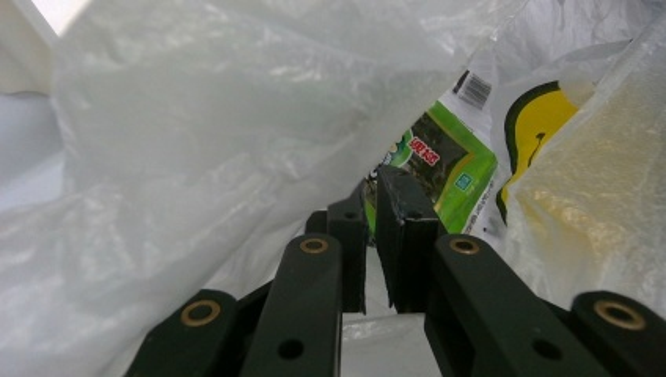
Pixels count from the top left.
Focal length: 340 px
- From the camera, how far is the spot at (187,206)? In inches, please. Roughly is fine. Leave out the unit.
= 5
- What distance is there between the spot at (437,62) and the spot at (468,319)? In inches, please. Roughly is fine. Leave out the unit.
= 4
- Tell me the distance between the camera and the spot at (424,230). In inches, please. Roughly is fine. Leave out the unit.
= 3
- how far away is the spot at (325,250) from the camera in this shot
In inches, please. Roughly is fine. Leave out the unit.
= 3
- Is it the case that the spot at (468,319) lies farther from the camera than the spot at (354,354)?
= No.
- From where this photo was taken, how far away is the spot at (448,253)? In inches, please. Roughly is fine. Leave out the unit.
= 3
- distance from camera to the spot at (437,62)? In inches, please. Roughly is fine. Leave out the unit.
= 5
